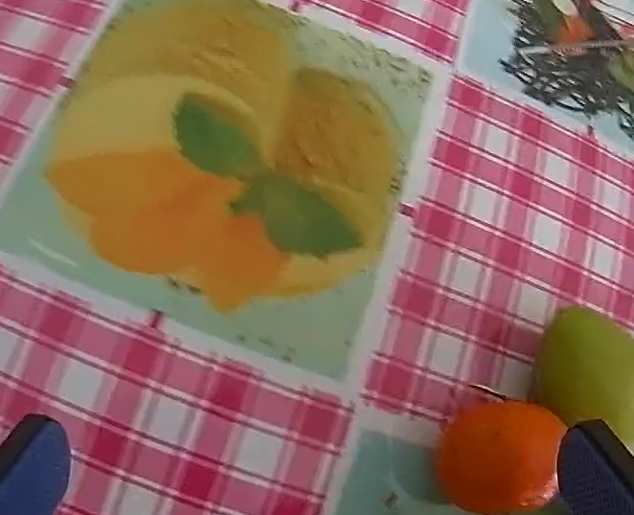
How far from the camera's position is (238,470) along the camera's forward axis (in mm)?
153

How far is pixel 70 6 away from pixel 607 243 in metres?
0.213

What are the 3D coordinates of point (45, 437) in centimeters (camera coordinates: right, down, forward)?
(-4.8, 3.2, 9.4)

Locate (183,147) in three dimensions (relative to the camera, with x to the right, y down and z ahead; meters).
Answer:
(-0.041, -0.034, 0.175)

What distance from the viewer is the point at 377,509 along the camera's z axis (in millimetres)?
157

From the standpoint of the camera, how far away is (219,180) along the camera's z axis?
175mm

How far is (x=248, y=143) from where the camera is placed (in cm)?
18.0

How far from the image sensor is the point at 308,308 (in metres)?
0.170

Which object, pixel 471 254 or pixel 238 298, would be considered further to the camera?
pixel 471 254

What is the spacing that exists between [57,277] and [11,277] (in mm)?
14

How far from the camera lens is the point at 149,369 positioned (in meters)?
0.155

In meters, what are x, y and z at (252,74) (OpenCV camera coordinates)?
(-0.021, -0.061, 0.187)

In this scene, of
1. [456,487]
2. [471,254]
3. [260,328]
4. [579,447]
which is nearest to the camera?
[579,447]

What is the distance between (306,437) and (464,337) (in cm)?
5.8

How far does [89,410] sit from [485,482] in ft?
0.351

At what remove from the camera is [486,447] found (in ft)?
0.461

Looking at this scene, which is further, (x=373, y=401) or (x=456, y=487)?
(x=373, y=401)

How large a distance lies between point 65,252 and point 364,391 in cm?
9.5

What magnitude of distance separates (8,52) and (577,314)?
0.201m

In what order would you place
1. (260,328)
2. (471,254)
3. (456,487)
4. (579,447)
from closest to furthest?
(579,447) → (456,487) → (260,328) → (471,254)

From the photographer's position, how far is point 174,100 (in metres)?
0.179

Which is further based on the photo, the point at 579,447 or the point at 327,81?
the point at 327,81

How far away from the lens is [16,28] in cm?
17.4
